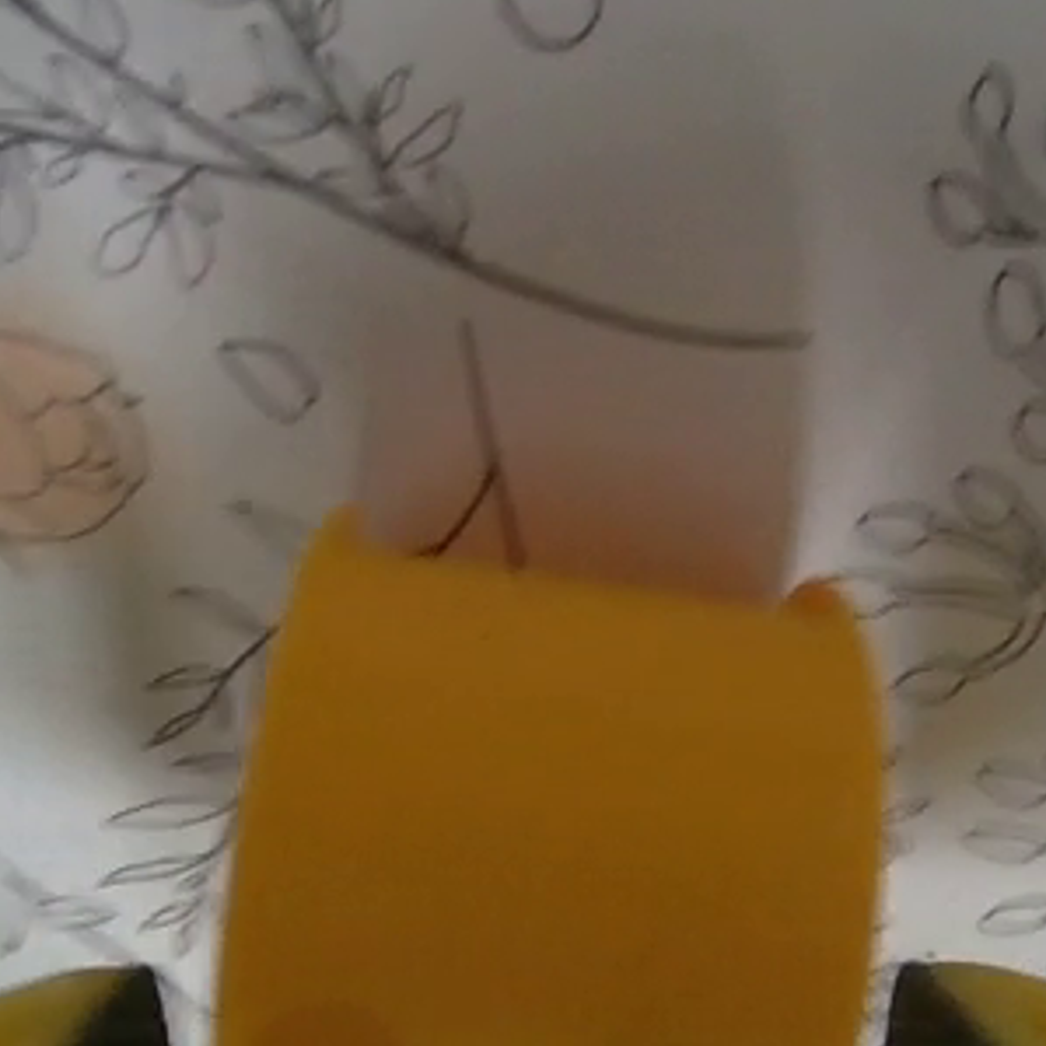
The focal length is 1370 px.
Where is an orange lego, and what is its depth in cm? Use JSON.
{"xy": [554, 862], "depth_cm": 7.0}
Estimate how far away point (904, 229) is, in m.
0.084
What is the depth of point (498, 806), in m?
0.070
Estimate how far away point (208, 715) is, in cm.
10.4
